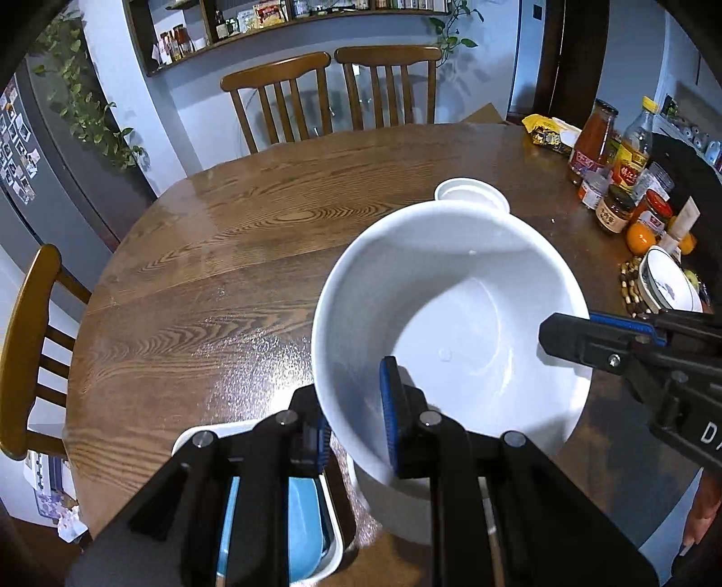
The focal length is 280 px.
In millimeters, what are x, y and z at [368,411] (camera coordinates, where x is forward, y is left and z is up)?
(107, -2, -48)

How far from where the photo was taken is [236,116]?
1033 millimetres

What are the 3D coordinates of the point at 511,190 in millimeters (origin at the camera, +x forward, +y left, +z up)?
(376, -239, 168)

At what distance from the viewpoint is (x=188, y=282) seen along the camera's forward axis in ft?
1.06

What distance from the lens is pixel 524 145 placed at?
0.47 meters

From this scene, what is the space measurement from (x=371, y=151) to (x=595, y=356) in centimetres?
48.2

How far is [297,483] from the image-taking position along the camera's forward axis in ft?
0.58

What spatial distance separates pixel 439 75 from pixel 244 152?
3.520 feet

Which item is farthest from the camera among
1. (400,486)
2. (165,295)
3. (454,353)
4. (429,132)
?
(429,132)

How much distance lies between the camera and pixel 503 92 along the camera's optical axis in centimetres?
108.3

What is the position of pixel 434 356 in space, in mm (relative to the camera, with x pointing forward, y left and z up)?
(130, -35, -30)

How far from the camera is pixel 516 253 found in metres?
0.11

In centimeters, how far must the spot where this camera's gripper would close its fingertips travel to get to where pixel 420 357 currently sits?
2.9

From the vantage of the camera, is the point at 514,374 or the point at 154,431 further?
the point at 154,431

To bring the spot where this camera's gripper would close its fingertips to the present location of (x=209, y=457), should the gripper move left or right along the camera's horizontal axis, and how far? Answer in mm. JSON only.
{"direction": "left", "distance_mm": 41}

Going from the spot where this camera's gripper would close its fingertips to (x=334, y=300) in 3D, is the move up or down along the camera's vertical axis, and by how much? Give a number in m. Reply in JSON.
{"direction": "up", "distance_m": 0.033}

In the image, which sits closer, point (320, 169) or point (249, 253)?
point (249, 253)

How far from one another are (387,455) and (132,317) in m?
0.41

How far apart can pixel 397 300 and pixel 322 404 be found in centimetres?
6.4

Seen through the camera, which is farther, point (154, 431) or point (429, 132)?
point (429, 132)

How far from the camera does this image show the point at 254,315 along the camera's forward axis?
0.939ft

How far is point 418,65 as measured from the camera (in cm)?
94.8

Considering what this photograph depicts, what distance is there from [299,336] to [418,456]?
217 millimetres

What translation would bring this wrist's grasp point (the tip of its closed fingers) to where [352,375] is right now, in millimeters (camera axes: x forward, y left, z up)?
(-24, 4, 3)

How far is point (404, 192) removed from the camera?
1.248ft

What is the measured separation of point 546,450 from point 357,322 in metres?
0.10

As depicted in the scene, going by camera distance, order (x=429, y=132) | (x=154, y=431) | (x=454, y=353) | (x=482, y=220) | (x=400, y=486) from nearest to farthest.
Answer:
(x=400, y=486), (x=482, y=220), (x=454, y=353), (x=154, y=431), (x=429, y=132)
